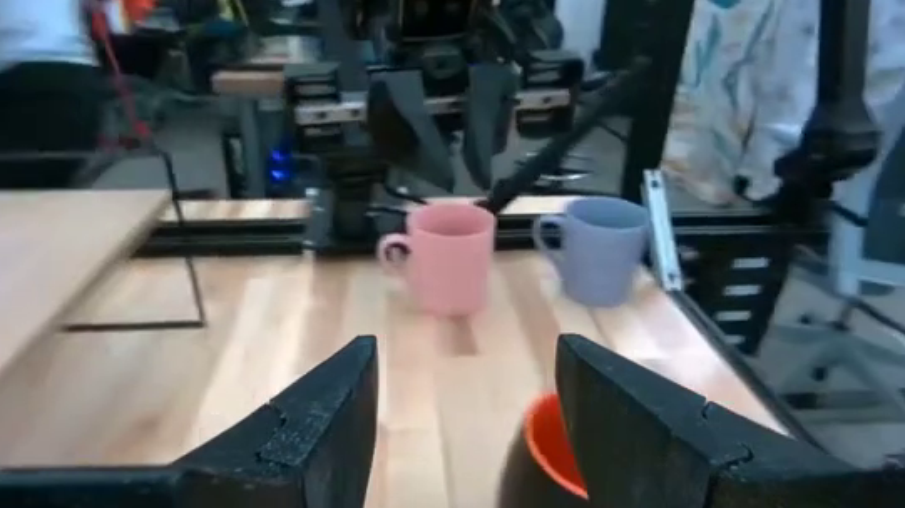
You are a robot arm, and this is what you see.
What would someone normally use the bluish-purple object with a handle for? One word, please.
Drinking
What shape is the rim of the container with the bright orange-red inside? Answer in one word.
Round
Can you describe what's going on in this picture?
A dark two-fingered gripper reaches over a light wooden work surface where a pink mug and a bluish-purple mug stand, with a dark container with an orange-red inside near the gripper. Another dark robotic gripper hangs behind the mugs. The background is a cluttered, blurry workspace with black framing and cables.
